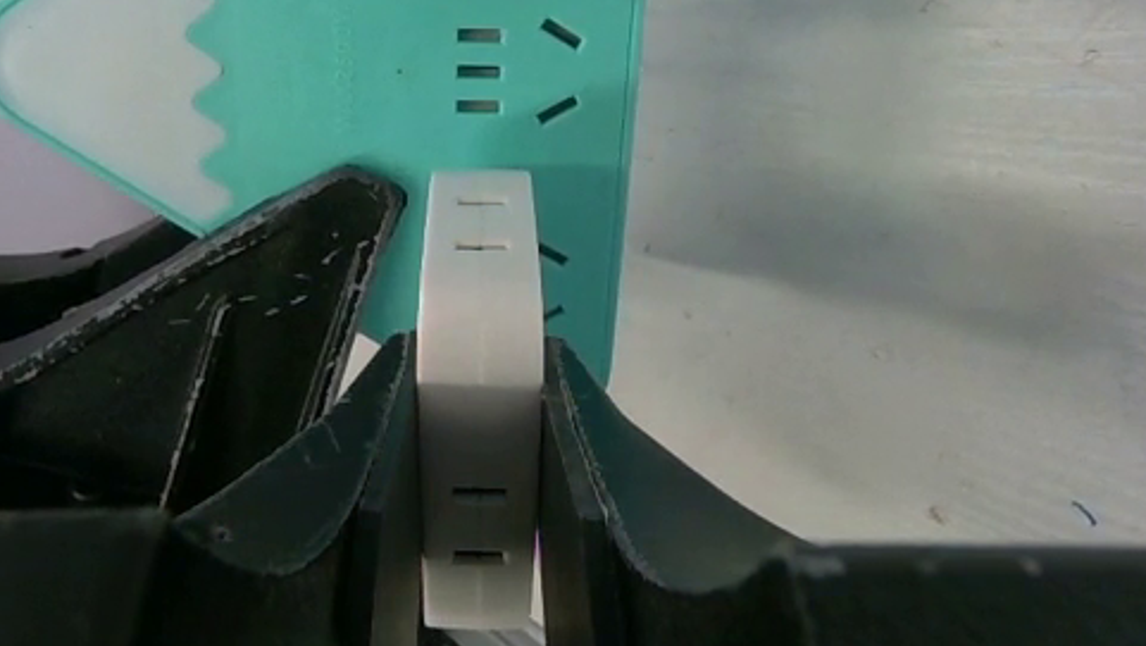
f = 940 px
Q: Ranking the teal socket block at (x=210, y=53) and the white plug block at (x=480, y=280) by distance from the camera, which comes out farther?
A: The teal socket block
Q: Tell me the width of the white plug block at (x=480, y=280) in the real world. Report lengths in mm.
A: 15mm
